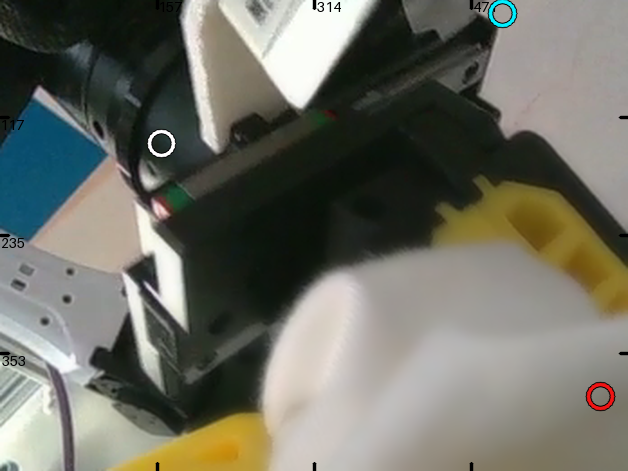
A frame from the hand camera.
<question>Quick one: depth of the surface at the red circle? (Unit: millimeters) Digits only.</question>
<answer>70</answer>
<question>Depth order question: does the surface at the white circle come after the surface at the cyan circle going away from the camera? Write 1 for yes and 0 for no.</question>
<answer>0</answer>
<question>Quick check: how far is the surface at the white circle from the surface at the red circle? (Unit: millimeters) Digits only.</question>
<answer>119</answer>
